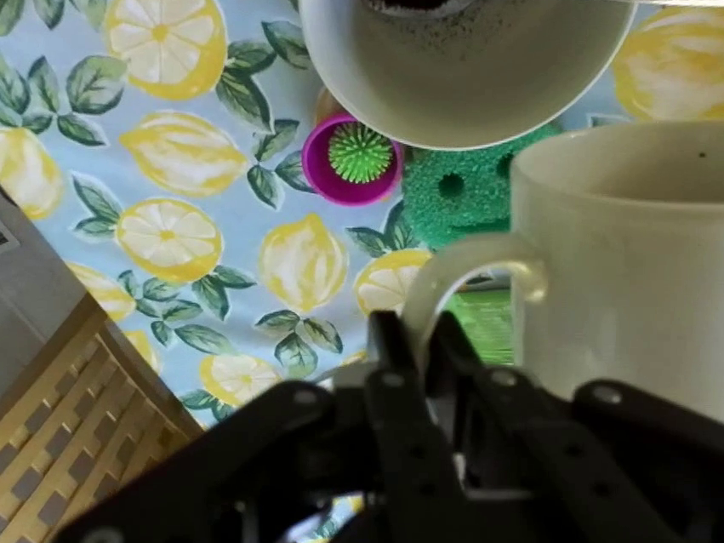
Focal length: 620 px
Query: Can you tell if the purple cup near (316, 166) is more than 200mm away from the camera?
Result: yes
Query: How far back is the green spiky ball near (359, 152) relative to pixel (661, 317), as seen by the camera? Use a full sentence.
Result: Compared with pixel (661, 317), the green spiky ball near (359, 152) is farther from the lens by 223mm.
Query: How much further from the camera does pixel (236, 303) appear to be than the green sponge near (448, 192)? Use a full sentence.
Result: In this image, pixel (236, 303) is behind the green sponge near (448, 192) by roughly 118mm.
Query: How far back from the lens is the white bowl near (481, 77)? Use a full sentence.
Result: Looking through the camera, the white bowl near (481, 77) is about 336mm away.
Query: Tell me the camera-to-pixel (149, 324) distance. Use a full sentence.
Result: The camera sees pixel (149, 324) at a depth of 515mm.
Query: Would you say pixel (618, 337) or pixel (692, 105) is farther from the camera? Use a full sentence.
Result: Of the pair pixel (618, 337) and pixel (692, 105), the one farther out is pixel (692, 105).
